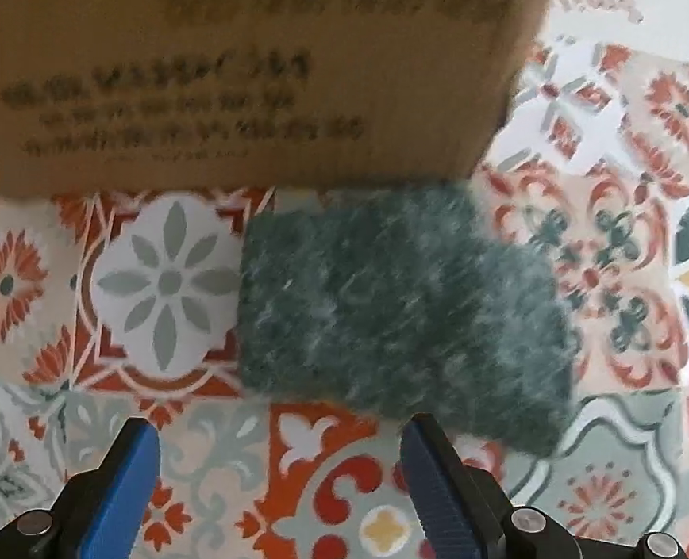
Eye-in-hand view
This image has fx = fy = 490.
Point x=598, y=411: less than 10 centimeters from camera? no
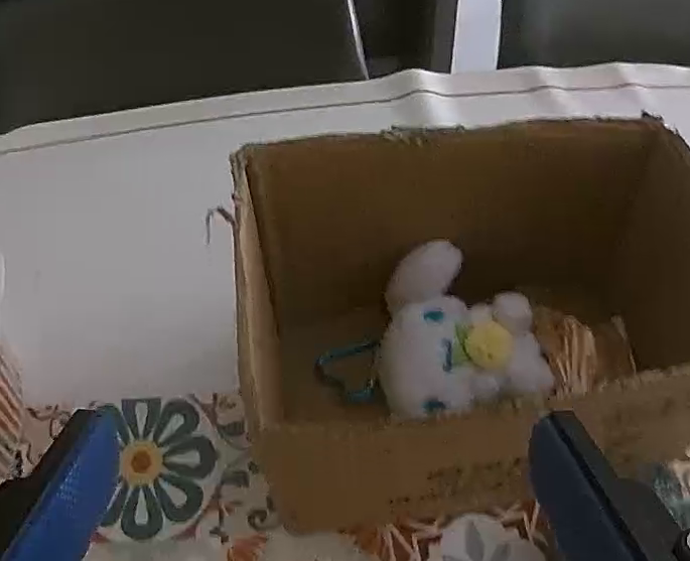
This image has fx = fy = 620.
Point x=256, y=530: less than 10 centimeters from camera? no
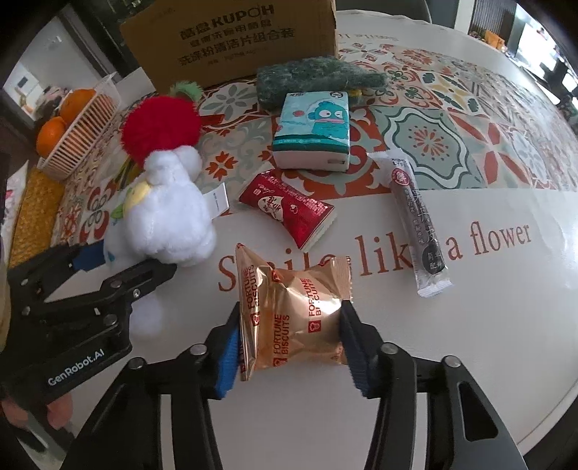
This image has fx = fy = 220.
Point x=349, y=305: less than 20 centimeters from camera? yes
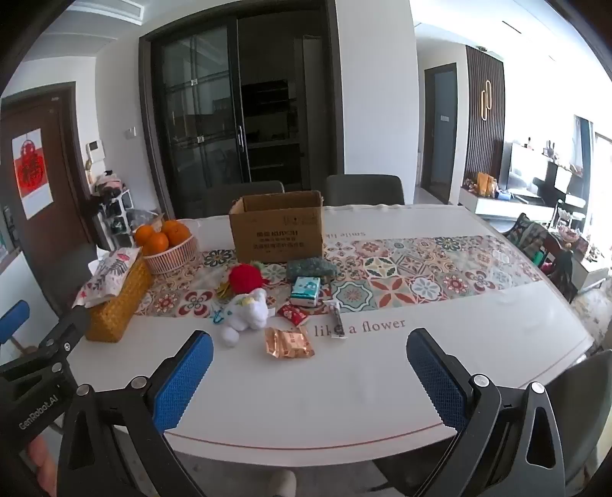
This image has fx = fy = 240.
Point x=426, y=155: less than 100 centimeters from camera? no
